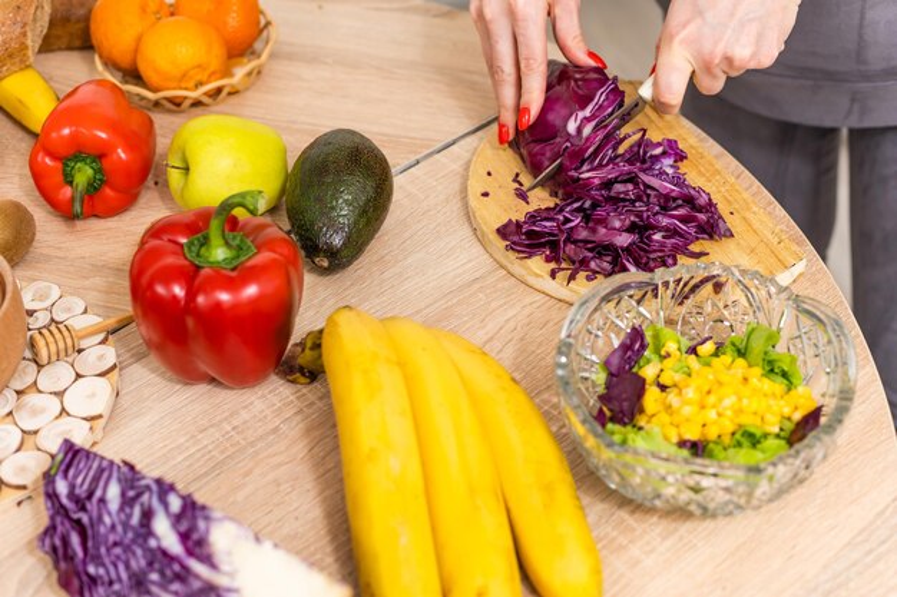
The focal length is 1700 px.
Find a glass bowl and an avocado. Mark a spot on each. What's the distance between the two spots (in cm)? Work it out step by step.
Glass bowl: at (695, 321), depth ≈ 107.4 cm
Avocado: at (338, 198), depth ≈ 111.3 cm
Offset in the image plane ≈ 24.2 cm
Depth offset = 111.3 - 107.4 = 3.9 cm
Total distance = sqrt(offset in the image plane^2 + depth offset^2) = sqrt(24.2^2 + 3.9^2) = 24.5 cm
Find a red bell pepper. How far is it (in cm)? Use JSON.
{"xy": [217, 292], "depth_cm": 100.9}
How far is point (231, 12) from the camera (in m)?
1.270
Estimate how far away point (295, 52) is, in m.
1.357
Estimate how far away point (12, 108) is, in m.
1.254
